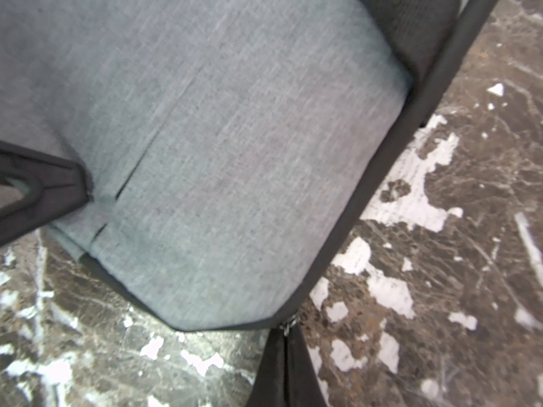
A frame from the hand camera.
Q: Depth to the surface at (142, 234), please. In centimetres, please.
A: 9cm
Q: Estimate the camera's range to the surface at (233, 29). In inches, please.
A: 4in
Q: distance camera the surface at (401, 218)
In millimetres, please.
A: 103mm
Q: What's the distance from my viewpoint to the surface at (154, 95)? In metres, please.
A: 0.09m
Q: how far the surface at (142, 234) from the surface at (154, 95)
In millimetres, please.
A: 51mm
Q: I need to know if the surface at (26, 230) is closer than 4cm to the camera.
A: No
